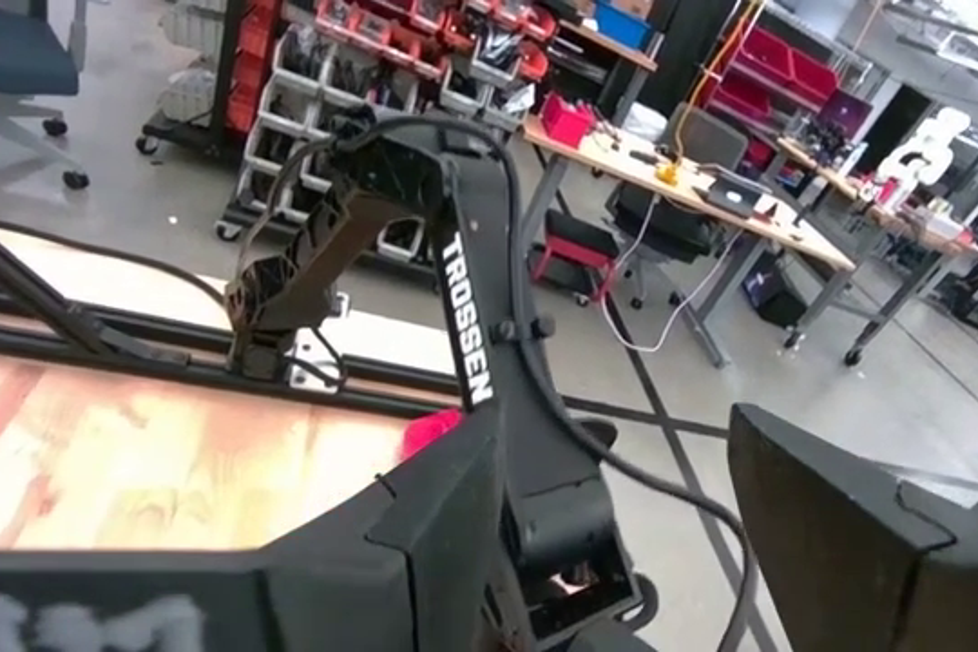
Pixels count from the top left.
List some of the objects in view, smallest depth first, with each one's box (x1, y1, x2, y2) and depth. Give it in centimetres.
- red storage bin: [542, 92, 596, 149], 228.2 cm
- wooden desk: [523, 116, 853, 368], 242.6 cm
- red step stool: [532, 210, 621, 304], 280.8 cm
- white robot: [875, 107, 971, 208], 308.9 cm
- black office chair: [607, 103, 748, 310], 314.5 cm
- computer monitor: [819, 91, 871, 138], 418.5 cm
- red storage bin: [790, 51, 839, 109], 495.3 cm
- red storage bin: [730, 29, 797, 89], 498.8 cm
- red storage bin: [708, 76, 772, 125], 505.0 cm

